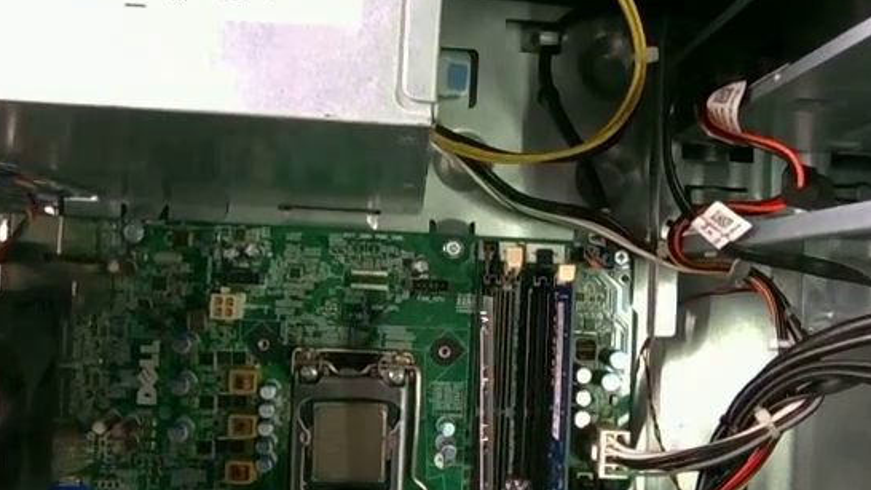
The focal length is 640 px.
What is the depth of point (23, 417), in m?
0.200
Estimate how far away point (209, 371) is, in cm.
26.1
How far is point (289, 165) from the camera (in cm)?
17.7
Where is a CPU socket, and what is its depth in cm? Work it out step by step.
Location: (350, 395)
Edges: (292, 435), (406, 437)
Size in the image = sqrt((406 - 292)^2 + (437 - 435)^2) = 114 px
Physical size ≈ 4.6 cm
Depth = focal length * physical size / size in the image = 640 * 4.6 / 114 = 25.8 cm
